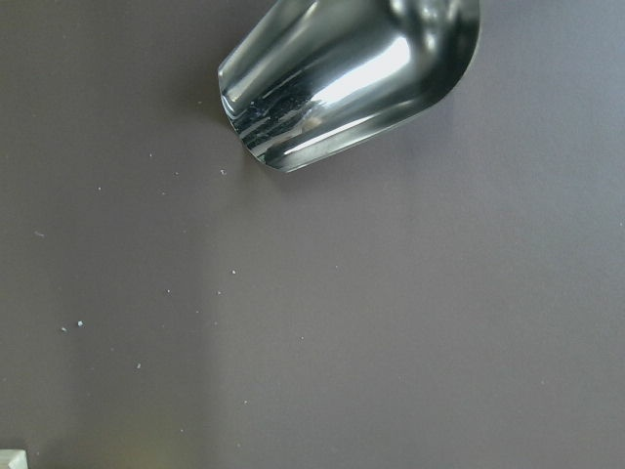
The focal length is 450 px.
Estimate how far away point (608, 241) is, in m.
0.292
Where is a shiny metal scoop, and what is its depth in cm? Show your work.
Location: (328, 73)
Edge pixels: (220, 85), (453, 85)
Size in pixels = 453 - 220 = 233 px
True size ≈ 12.8 cm
Distance = focal length × true size / size in pixels = 450 × 12.8 / 233 = 24.7 cm
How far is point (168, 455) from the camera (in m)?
0.300
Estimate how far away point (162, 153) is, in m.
0.275
